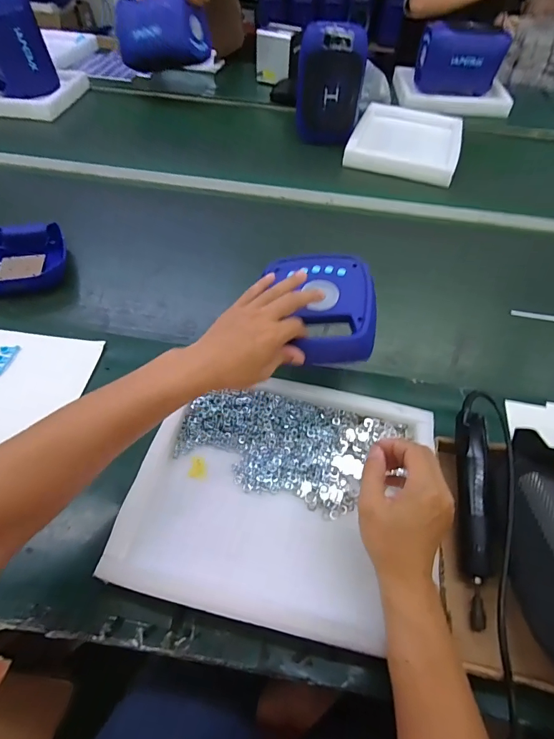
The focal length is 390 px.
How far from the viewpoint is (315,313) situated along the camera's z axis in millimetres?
516

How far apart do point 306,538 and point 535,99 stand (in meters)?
1.66

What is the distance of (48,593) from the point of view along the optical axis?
0.43m

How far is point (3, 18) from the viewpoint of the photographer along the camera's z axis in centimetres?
103.1

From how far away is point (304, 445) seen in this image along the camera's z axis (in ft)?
1.71

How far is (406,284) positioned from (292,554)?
1.946 feet

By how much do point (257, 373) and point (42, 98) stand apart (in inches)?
50.68

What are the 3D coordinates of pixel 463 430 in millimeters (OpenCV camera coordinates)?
(247, 81, 517)

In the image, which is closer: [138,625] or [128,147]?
[138,625]

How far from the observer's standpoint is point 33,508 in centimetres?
33.5

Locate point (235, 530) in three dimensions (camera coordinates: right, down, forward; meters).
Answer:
(-0.050, 0.193, 0.467)

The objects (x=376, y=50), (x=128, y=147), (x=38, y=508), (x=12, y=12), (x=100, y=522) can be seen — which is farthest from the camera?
(x=376, y=50)

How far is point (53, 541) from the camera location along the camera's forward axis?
1.495ft

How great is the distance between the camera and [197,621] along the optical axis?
1.372ft

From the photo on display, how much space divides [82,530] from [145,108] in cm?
135.4

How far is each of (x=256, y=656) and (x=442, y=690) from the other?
178 millimetres

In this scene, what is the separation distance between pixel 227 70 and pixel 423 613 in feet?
5.83

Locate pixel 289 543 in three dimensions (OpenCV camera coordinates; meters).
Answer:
(0.014, 0.207, 0.462)

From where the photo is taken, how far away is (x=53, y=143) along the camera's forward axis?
1.25 meters

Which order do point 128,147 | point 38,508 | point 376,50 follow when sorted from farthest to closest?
1. point 376,50
2. point 128,147
3. point 38,508

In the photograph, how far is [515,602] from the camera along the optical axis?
0.41 m

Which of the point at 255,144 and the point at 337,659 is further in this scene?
the point at 255,144

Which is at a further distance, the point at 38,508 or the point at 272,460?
the point at 272,460
